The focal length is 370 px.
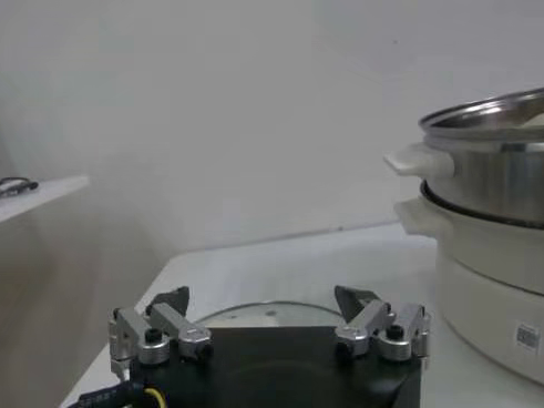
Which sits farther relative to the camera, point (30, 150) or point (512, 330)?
point (30, 150)

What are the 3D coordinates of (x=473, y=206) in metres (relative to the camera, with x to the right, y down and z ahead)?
(0.162, 0.002, 0.306)

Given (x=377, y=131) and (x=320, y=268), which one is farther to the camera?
(x=377, y=131)

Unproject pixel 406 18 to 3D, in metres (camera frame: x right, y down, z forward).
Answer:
(0.221, -0.308, 0.622)

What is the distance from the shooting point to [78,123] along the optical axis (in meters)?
0.70

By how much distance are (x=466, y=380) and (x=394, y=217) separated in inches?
16.24

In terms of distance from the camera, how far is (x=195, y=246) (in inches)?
29.80

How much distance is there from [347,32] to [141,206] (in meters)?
0.51

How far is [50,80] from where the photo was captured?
2.228 ft

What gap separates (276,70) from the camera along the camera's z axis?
0.66m

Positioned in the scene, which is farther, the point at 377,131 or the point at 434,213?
the point at 377,131

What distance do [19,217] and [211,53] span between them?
1.807 feet

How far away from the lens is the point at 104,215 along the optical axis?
74.8 centimetres

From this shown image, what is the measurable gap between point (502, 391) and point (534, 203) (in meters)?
0.17

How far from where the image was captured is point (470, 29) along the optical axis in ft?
2.04

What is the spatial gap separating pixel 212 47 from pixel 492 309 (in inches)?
22.76

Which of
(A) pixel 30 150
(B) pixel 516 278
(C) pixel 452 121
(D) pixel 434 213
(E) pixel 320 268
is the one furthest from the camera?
(A) pixel 30 150

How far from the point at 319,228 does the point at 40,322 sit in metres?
0.70

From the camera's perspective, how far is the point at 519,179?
0.869ft

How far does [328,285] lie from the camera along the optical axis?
535mm

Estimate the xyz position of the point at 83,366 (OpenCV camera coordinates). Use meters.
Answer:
(-0.467, 0.402, 0.858)

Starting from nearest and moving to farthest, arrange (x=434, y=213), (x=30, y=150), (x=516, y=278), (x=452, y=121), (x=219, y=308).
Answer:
1. (x=516, y=278)
2. (x=434, y=213)
3. (x=452, y=121)
4. (x=219, y=308)
5. (x=30, y=150)

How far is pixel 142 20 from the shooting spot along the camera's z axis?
25.32 inches
